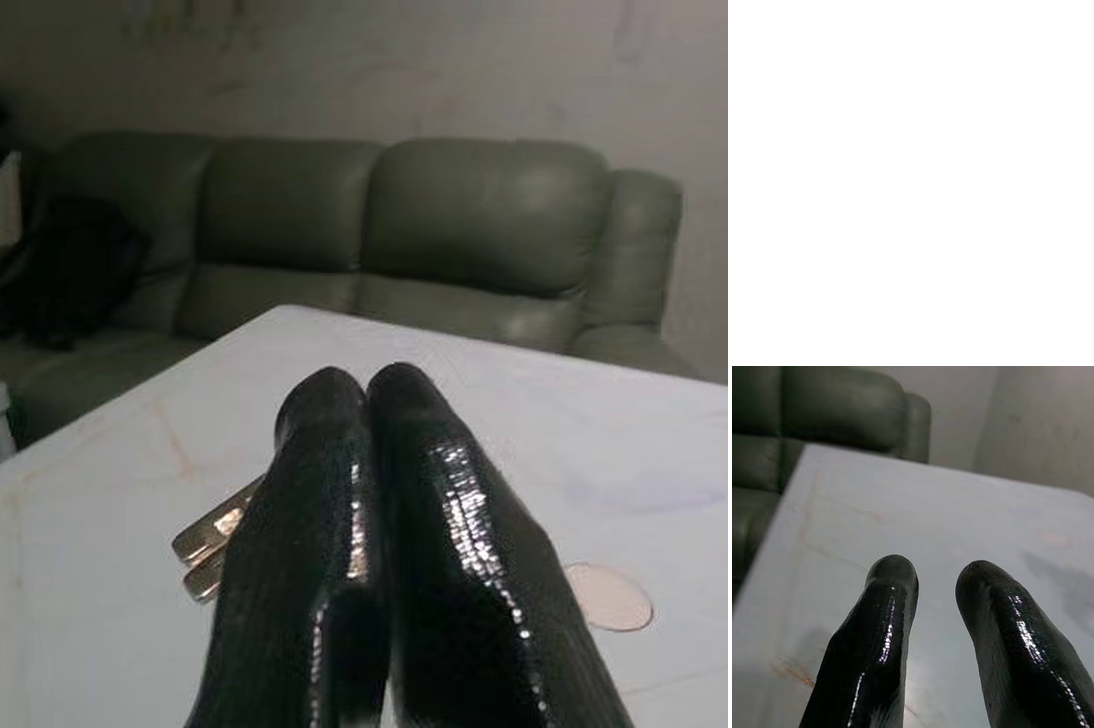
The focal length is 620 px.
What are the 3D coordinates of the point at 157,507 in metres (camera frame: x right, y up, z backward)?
(-0.125, -0.087, -0.367)

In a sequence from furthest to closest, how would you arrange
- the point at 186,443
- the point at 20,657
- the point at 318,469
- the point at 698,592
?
the point at 186,443 → the point at 698,592 → the point at 20,657 → the point at 318,469

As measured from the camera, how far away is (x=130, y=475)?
39.5cm

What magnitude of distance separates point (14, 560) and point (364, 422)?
0.314 m

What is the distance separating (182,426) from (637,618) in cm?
31.9

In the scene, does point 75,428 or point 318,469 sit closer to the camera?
point 318,469

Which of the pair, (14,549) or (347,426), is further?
(14,549)

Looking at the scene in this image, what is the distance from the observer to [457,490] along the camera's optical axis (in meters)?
0.067

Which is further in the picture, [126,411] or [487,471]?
[126,411]

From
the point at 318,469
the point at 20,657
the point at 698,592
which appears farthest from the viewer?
the point at 698,592

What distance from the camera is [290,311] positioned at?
0.809 meters

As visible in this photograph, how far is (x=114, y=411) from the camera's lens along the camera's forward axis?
0.476 meters

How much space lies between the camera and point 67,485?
37.9 cm

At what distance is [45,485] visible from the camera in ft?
1.238

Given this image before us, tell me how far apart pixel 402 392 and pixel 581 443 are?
0.445 metres

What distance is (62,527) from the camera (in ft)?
1.120

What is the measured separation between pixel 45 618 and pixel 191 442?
17.3 centimetres

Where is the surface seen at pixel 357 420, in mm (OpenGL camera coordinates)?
(-1, -7, -77)

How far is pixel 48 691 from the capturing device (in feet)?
0.804

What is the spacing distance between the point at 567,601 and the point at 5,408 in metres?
1.254

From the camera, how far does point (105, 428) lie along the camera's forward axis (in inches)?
17.71

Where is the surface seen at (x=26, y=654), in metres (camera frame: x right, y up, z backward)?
(-0.148, -0.127, -0.261)

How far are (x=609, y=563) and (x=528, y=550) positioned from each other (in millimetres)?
331
